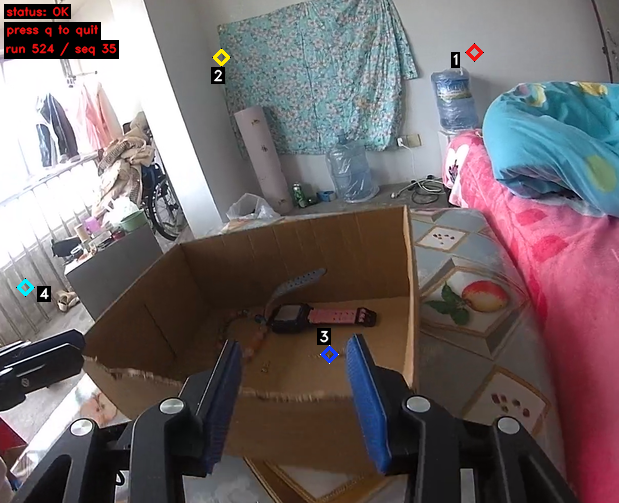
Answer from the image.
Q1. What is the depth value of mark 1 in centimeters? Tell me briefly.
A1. It's about 152.8 centimeters away.

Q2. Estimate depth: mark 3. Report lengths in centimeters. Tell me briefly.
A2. Somewhere near 30.4 centimeters.

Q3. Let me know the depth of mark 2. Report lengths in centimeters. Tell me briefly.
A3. Somewhere near 193.0 centimeters.

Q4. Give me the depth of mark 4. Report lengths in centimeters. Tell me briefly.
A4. Close to 167.8 centimeters.

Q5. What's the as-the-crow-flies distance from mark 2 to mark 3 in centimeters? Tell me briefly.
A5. ~233.2 centimeters

